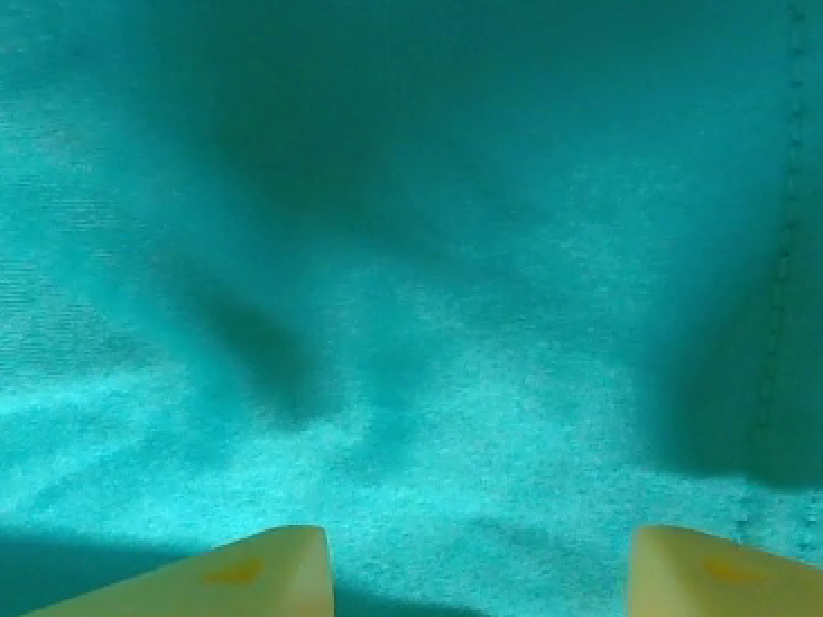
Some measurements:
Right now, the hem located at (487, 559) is 25 millimeters from the gripper tips.
